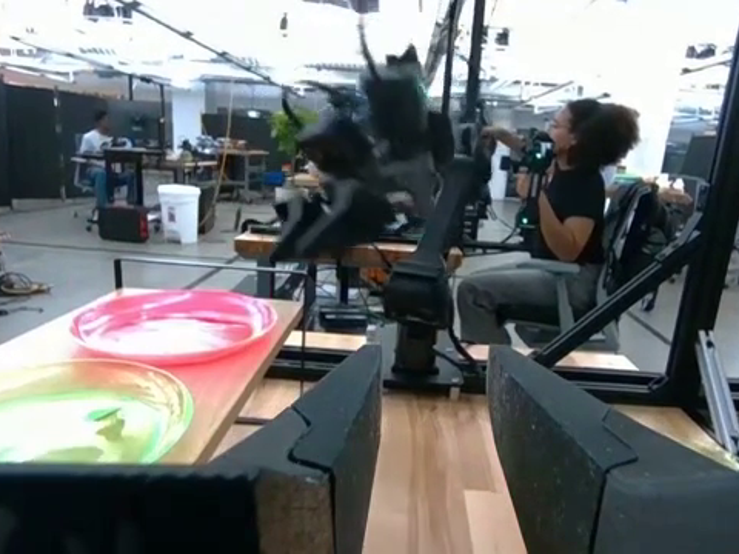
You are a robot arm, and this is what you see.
In this picture, the pink plate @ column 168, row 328 is left of the gripper or right? Tell me briefly. Left, that's it.
How much more must the gripper move forward for its fingers to be level with the pink plate in inches? Tell me briefly. Close to 11.5 inches.
